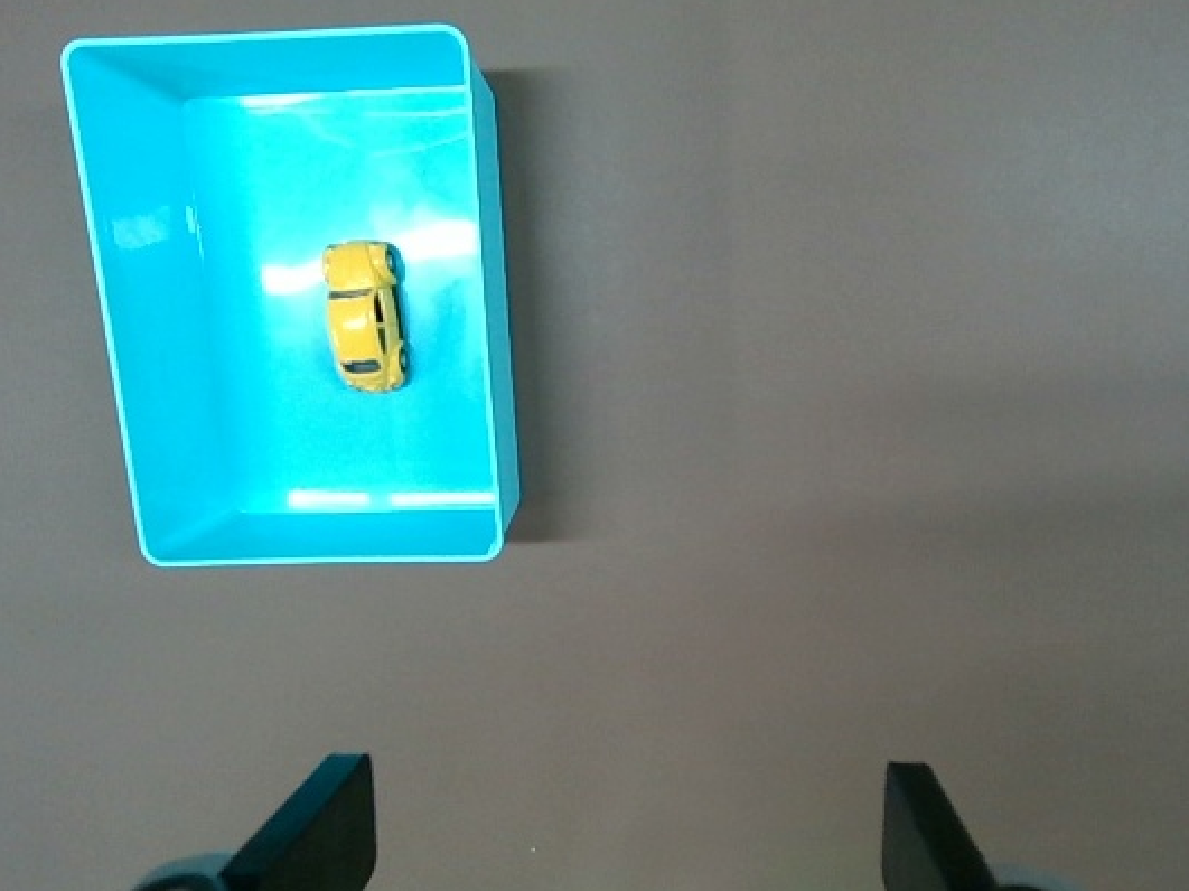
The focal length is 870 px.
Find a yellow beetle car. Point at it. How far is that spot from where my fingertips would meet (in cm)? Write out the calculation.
Where the fingertips would meet: at (631, 812), depth ≈ 16.4 cm
Yellow beetle car: at (361, 274), depth ≈ 59.5 cm
Forward = object depth - fingertip depth = 59.5 - 16.4 = 43.1 cm
Right of the fingertips ≈ -21.3 cm
Down from the fingertips ≈ -20.7 cm
Distance = √(forward² + right² + down²) = √(43.1² + (-21.3)² + (-20.7)²) = 52.3 cm
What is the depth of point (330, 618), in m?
0.674
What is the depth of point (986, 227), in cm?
60.6
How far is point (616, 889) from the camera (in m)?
0.716
